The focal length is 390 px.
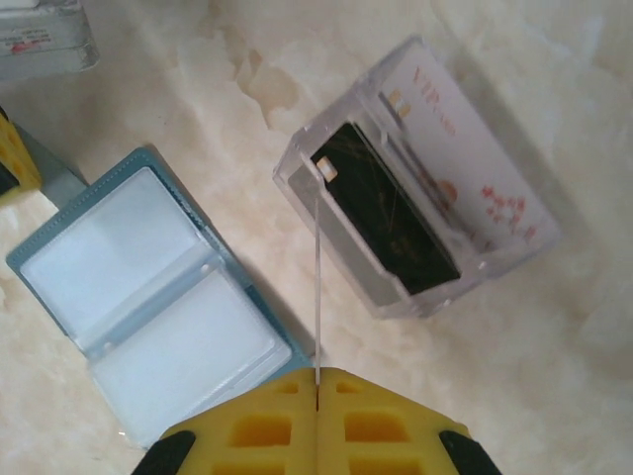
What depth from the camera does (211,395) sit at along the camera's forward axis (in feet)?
0.680

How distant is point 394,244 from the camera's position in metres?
0.187

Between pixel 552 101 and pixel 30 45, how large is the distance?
245mm

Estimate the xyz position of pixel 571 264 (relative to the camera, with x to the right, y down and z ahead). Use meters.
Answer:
(0.145, 0.013, 0.220)

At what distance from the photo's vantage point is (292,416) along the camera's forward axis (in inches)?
2.72

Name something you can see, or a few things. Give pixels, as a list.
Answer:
- clear plastic tray [298, 182]

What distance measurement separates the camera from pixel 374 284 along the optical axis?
0.222 meters

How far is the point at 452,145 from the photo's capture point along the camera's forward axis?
0.554 feet

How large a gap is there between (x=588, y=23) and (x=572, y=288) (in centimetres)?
14.9

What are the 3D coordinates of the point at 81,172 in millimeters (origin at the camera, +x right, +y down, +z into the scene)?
(-135, -40, 222)

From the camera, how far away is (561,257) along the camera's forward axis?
220mm

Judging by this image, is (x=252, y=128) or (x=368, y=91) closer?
(x=368, y=91)

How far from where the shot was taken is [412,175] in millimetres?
189

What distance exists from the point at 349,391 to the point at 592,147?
0.723ft

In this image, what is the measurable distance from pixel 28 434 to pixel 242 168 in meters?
0.202

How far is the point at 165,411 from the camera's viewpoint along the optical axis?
20.6cm

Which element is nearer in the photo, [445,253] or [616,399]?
[445,253]
